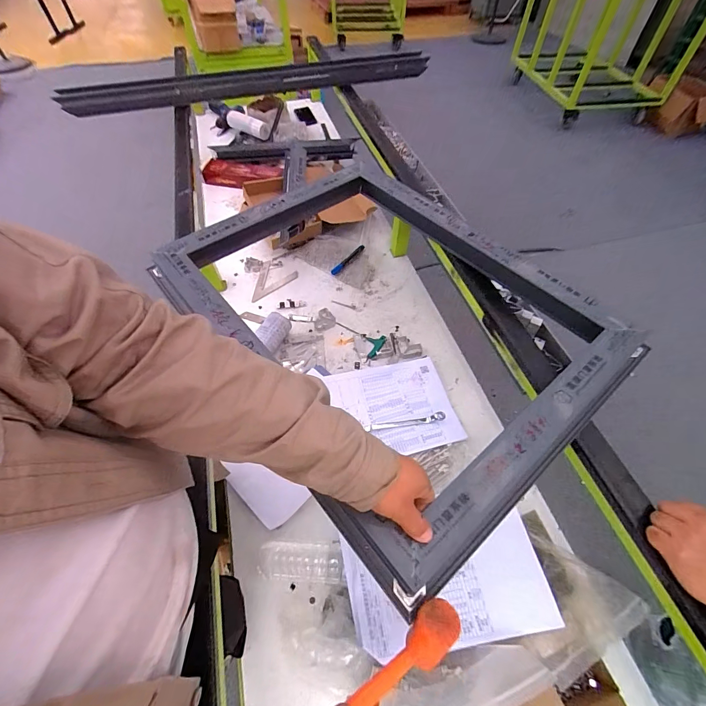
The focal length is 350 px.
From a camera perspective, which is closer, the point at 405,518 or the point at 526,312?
the point at 405,518

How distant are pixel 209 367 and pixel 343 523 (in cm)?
27.7

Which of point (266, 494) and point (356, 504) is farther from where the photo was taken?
point (266, 494)

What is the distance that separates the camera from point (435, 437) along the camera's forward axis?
73.5 cm

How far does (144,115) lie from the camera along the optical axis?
5.857 ft

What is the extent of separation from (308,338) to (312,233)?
15.39 inches

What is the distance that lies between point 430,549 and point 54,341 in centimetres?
39.1

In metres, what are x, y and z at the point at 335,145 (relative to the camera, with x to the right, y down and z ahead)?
(-0.065, -0.784, 1.324)

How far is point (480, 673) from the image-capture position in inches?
18.28

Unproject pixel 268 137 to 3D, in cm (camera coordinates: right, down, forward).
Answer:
(-35.5, -91.2, 148.2)

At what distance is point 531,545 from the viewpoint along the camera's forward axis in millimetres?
564

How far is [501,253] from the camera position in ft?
2.19

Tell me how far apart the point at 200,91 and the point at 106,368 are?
1.29m

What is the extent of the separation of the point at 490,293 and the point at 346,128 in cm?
131.9

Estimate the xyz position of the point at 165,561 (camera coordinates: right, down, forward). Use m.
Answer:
(-0.160, 0.178, 0.299)

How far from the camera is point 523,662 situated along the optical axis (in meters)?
0.45

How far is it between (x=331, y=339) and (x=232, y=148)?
95.6cm

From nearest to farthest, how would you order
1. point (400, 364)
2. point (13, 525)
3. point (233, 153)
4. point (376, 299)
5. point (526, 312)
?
point (13, 525) → point (526, 312) → point (400, 364) → point (376, 299) → point (233, 153)

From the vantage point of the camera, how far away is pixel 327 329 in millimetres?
934

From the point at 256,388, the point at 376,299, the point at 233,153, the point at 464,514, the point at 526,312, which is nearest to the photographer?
the point at 256,388

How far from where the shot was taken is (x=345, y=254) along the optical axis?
106.3cm

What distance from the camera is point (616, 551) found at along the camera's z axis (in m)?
1.07
